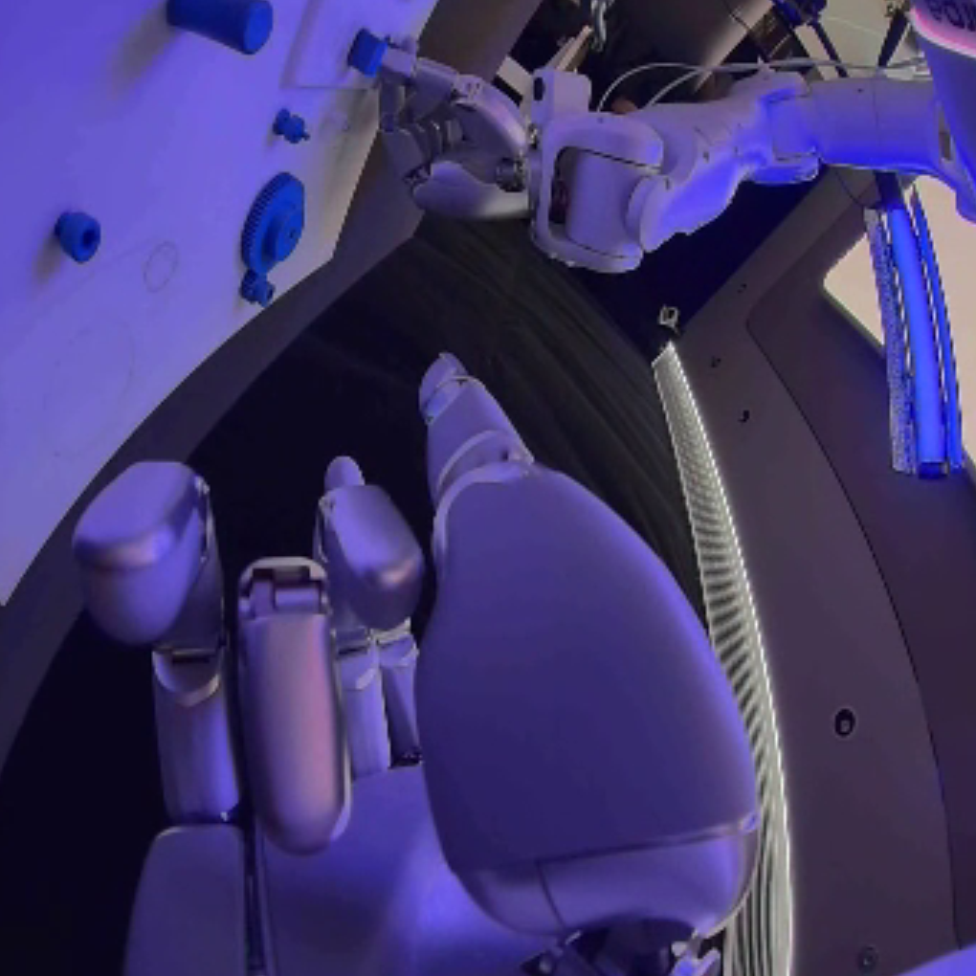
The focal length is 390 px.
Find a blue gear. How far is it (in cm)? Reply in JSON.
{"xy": [274, 228], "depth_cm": 21.3}
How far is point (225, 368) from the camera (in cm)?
30.3
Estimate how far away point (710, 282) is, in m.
2.393
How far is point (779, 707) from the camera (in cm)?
106.3
